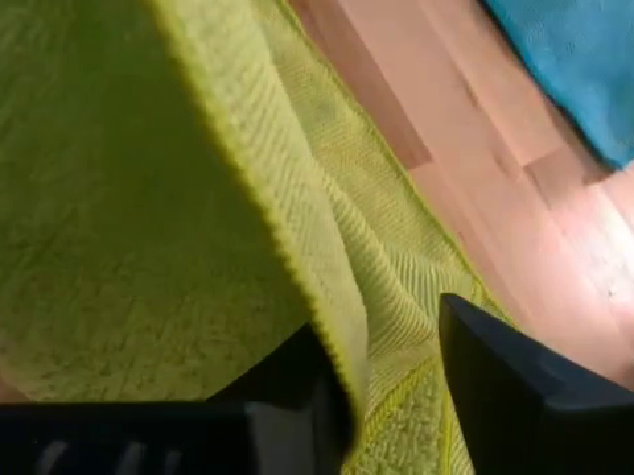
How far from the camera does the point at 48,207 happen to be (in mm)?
126

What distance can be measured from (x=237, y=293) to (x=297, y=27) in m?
0.113

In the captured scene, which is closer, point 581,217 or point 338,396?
point 338,396

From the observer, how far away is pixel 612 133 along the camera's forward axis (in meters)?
0.213

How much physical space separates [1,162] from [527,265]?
18.4 cm

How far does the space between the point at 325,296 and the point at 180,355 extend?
0.065 metres

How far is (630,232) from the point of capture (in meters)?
0.199

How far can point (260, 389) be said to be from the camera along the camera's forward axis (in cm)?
6.2

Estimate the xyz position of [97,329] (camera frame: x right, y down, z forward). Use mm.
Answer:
(-60, 25, 123)

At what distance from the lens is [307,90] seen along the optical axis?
0.548 feet

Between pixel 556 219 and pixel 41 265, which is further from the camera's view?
pixel 556 219

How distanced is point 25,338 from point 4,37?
0.080 meters

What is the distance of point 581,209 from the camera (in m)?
0.194

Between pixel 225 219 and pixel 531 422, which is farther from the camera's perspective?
pixel 225 219

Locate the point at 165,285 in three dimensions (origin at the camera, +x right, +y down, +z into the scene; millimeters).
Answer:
(-43, 14, 129)

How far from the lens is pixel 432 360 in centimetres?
14.3

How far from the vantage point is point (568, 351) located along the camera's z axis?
0.538 ft
